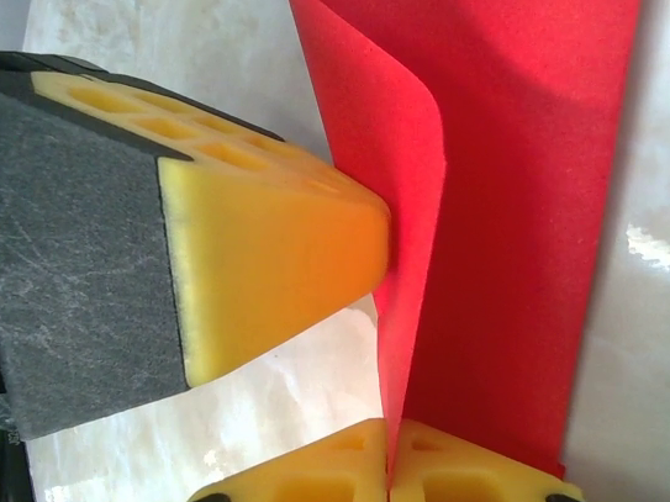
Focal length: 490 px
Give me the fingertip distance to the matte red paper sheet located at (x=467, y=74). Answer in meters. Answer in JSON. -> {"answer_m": 0.071}
